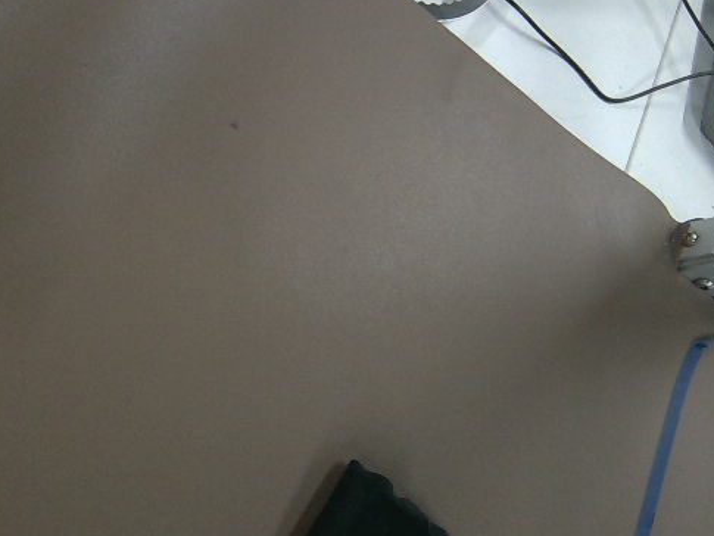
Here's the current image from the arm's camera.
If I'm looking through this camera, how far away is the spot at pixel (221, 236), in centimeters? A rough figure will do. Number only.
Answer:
27
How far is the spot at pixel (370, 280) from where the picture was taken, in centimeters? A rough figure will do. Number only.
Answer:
30
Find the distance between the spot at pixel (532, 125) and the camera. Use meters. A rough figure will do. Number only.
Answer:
0.37
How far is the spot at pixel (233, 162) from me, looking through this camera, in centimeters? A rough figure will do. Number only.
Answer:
28
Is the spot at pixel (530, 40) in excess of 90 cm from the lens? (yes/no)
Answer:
no
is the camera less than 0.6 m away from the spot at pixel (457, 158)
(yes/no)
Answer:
yes
